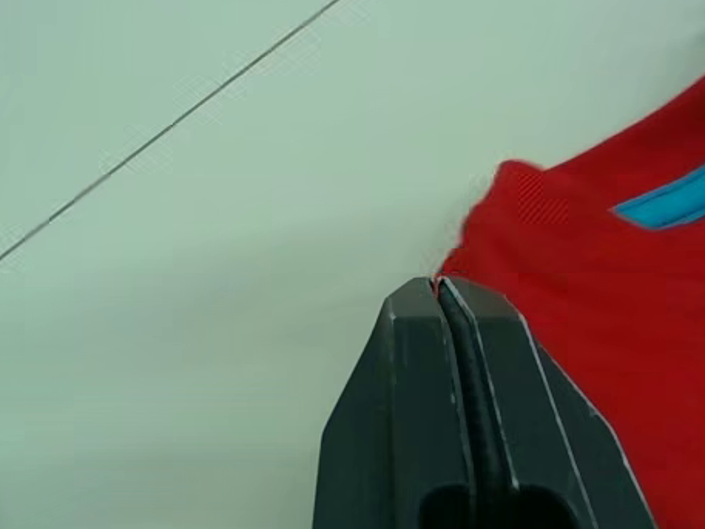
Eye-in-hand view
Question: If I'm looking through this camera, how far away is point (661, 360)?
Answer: Estimated at 10 cm.

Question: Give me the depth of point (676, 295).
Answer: Point (676, 295) sits about 11 cm away.

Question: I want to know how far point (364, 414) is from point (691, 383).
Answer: 7 cm

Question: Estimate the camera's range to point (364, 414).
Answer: The camera is 7 cm from point (364, 414).

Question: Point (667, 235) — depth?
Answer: Roughly 12 cm.

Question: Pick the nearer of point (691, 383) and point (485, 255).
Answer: Point (691, 383) sits closer.

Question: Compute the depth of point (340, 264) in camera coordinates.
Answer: It's about 14 cm away.

